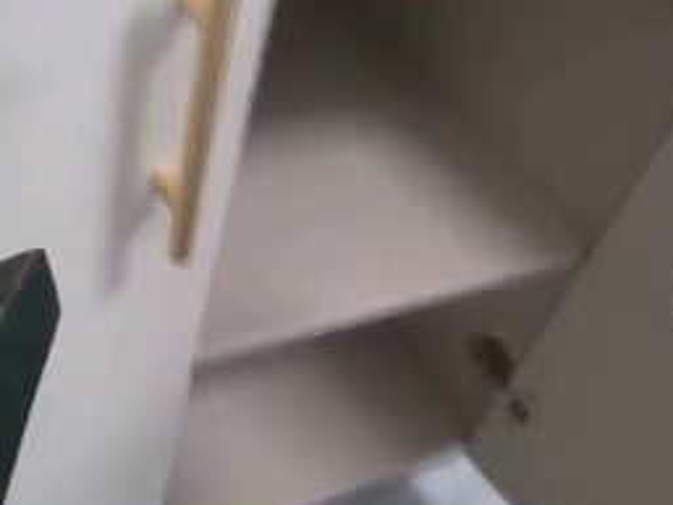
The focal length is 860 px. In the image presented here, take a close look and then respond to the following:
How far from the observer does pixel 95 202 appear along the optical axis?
0.375 meters

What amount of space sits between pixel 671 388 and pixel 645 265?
10.0cm

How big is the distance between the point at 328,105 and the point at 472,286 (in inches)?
8.63

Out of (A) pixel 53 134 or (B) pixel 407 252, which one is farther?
(B) pixel 407 252

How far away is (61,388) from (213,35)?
0.732 ft

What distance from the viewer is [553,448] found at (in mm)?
762

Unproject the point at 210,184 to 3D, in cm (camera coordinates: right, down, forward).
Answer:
(-5.9, -3.1, 39.8)

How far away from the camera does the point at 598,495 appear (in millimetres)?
741

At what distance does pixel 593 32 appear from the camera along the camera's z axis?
0.658 meters

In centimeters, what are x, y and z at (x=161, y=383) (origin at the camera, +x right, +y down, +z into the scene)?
(-10.4, 7.8, 50.0)

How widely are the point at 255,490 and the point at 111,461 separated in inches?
9.36

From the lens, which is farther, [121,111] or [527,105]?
[527,105]

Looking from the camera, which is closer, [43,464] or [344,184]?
[43,464]

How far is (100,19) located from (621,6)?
1.446 feet

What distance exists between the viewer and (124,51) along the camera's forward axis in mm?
331

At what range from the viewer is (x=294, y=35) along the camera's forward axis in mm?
825

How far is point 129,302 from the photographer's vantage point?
1.421 feet

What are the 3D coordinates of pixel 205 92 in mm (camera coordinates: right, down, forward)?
(-51, -62, 336)

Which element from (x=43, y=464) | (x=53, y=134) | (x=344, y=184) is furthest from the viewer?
(x=344, y=184)

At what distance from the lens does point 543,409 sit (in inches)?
29.90

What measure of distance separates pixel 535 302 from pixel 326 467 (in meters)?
0.244

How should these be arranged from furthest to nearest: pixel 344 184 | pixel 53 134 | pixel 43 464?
pixel 344 184 > pixel 43 464 > pixel 53 134

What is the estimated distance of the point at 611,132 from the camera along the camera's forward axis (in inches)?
25.93
